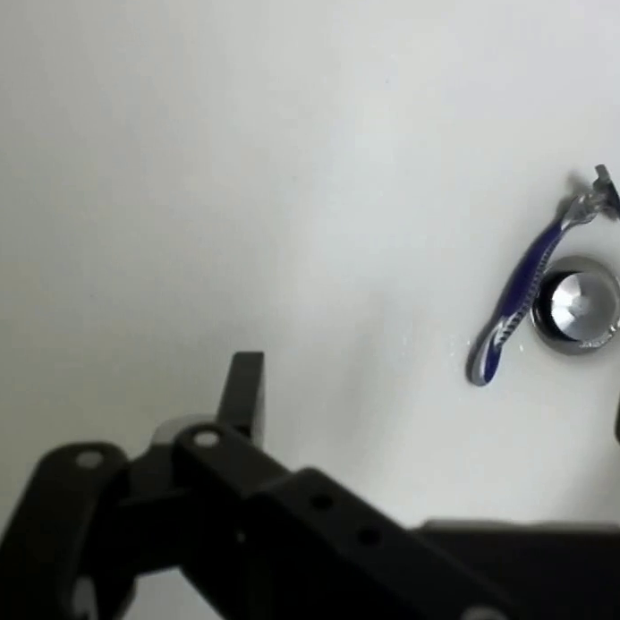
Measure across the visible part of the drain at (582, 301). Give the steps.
True size ≈ 5.0 cm
Endpoints: (564, 352), (597, 262)
Size in the image = √((597 − 564)² + (352 − 262)²) = 96 px
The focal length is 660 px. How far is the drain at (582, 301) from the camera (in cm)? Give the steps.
Distance from the camera = focal length × true size / size in the image = 660 × 5.0 / 96 = 34.4 cm
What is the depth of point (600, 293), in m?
0.345
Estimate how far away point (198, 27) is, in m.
0.296
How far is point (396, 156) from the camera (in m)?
0.328
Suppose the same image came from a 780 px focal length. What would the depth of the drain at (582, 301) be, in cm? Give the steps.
Distance from the camera = focal length × true size / size in the image = 780 × 5.0 / 96 = 40.6 cm
